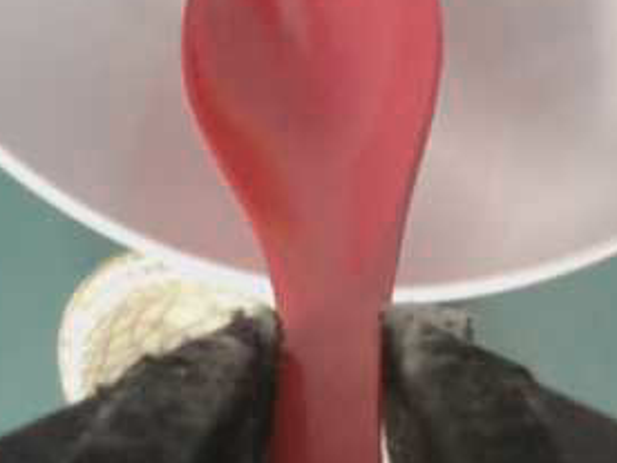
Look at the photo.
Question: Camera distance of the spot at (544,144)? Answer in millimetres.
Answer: The depth is 204 millimetres.

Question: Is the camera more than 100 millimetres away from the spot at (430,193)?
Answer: Yes

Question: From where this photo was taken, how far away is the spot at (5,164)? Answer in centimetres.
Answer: 20.6 centimetres.

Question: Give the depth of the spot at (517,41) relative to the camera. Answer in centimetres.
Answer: Maybe 21.9 centimetres.

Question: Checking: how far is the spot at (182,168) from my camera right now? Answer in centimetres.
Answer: Depth: 21.1 centimetres.

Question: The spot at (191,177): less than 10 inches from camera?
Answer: Yes

